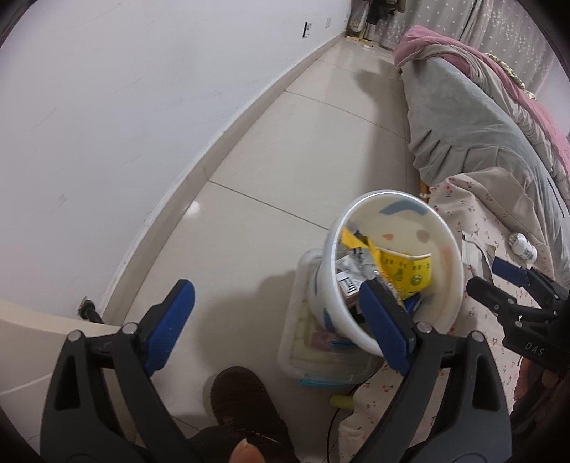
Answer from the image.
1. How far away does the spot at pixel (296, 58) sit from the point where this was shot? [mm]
803mm
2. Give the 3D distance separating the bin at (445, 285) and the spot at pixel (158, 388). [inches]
22.8in
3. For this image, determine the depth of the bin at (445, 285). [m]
0.208m
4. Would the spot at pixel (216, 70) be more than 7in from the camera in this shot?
Yes
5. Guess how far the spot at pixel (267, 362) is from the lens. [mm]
401mm
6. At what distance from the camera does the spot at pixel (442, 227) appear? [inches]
8.5in
